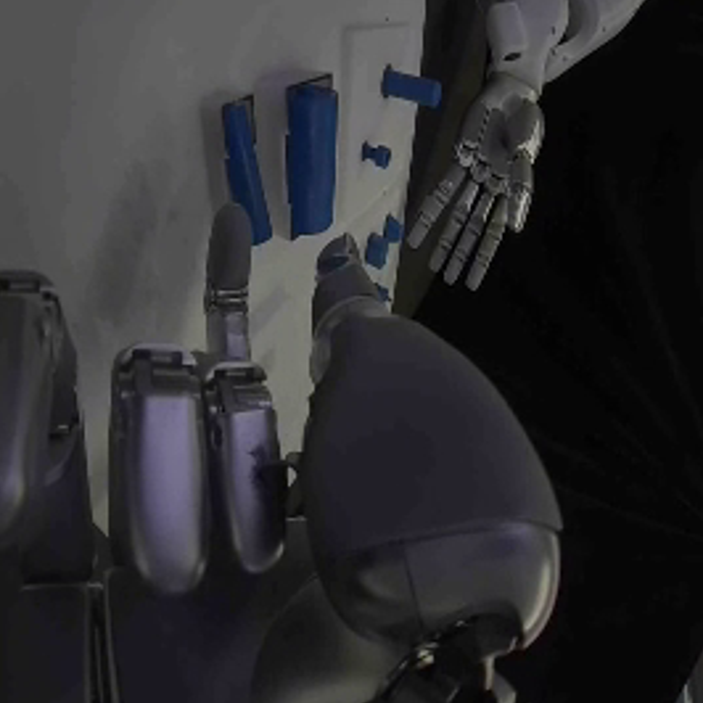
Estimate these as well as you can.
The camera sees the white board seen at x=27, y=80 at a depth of 7.0 cm.
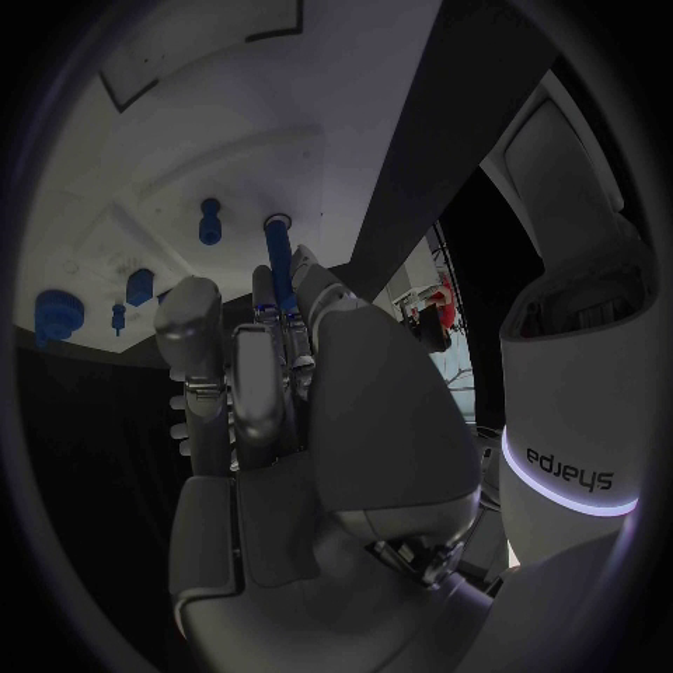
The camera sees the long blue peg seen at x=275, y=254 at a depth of 12.6 cm.
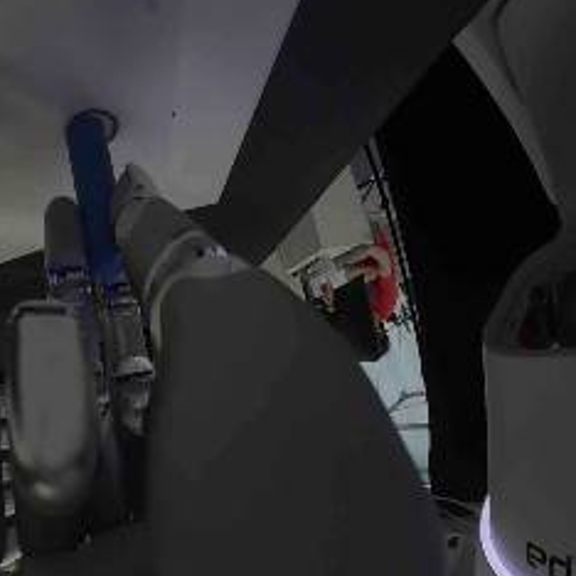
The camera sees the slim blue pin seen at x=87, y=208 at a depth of 10.9 cm.
